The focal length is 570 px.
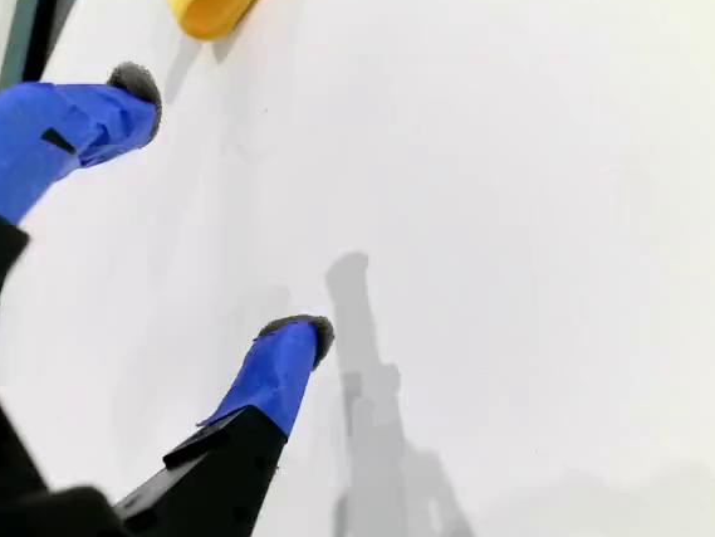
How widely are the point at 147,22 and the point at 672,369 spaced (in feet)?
1.163

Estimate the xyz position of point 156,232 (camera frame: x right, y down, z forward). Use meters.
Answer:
(-0.107, -0.019, 0.302)

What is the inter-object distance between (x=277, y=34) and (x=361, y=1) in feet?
0.176

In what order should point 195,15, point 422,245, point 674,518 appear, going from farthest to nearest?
point 195,15, point 422,245, point 674,518

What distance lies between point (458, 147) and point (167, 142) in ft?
0.651

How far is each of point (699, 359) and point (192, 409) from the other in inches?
7.86

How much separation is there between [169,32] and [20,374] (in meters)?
0.284

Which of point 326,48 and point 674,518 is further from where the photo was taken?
point 326,48

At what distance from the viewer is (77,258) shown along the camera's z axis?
1.239 feet

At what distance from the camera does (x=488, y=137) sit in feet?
0.518

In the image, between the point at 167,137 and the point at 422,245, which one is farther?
the point at 167,137

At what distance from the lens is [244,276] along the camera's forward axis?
236 mm

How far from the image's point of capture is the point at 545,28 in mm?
150

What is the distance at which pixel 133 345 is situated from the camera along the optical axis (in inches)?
11.88

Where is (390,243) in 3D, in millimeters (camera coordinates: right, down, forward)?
(10, -8, 179)

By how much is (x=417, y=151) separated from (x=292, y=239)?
0.211 ft

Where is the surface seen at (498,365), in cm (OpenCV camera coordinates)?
(3.6, 2.5, 14.6)

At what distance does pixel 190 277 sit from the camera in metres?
0.269

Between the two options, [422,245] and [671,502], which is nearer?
[671,502]

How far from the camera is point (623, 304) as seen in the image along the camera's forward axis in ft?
0.416

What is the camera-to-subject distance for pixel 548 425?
0.443ft

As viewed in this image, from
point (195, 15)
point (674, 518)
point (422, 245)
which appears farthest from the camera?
point (195, 15)

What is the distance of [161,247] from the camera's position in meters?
0.296
